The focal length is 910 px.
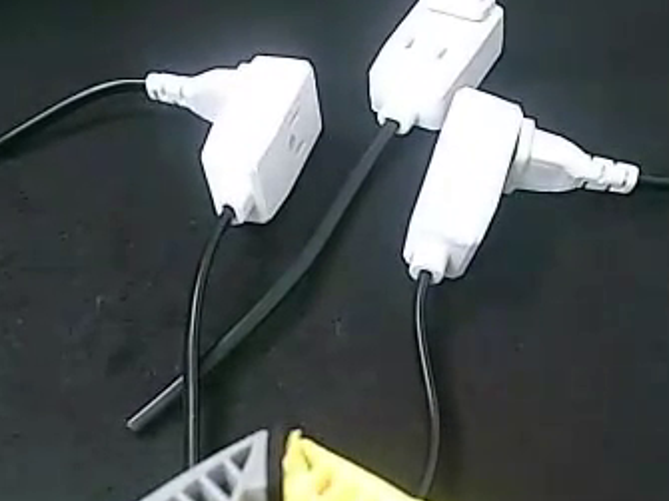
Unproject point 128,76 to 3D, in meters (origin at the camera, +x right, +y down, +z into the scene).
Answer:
(-0.073, -0.061, 0.324)

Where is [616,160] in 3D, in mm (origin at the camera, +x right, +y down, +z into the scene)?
(88, -28, 286)

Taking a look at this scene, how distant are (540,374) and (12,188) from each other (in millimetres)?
176

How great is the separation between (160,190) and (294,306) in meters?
0.064

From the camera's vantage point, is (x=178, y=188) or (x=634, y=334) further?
(x=178, y=188)

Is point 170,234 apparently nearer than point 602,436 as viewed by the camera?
No

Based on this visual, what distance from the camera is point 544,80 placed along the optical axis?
31.0 cm

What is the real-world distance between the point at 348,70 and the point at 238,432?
141 mm

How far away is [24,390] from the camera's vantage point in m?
0.249

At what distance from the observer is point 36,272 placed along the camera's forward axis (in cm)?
27.4

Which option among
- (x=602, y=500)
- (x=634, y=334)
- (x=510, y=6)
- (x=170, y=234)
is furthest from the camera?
(x=510, y=6)

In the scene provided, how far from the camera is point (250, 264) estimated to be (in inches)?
10.65

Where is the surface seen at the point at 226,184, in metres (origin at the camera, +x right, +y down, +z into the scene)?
(-0.031, -0.019, 0.265)

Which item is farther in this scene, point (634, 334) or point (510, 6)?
point (510, 6)

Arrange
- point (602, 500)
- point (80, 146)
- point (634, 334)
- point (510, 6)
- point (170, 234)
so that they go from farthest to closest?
point (510, 6) → point (80, 146) → point (170, 234) → point (634, 334) → point (602, 500)

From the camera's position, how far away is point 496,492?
223 mm

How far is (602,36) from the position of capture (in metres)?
0.321

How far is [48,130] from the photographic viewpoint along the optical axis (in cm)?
31.0

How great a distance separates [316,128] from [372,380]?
0.300ft

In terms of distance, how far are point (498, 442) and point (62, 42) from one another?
0.217 m

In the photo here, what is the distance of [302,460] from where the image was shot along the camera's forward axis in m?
0.123

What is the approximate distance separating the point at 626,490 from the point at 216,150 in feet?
0.475

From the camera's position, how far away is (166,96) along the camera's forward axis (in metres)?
0.304
